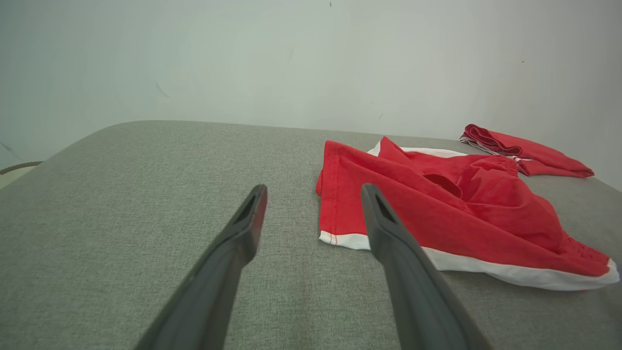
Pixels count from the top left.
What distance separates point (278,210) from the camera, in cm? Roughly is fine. 24 centimeters, roughly.
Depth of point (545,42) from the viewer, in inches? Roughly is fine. Close to 22 inches.
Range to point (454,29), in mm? Looks like 537 millimeters.
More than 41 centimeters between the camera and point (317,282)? Nope
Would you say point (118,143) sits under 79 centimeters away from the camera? Yep
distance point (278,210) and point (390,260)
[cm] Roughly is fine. I'd say 17 centimeters.
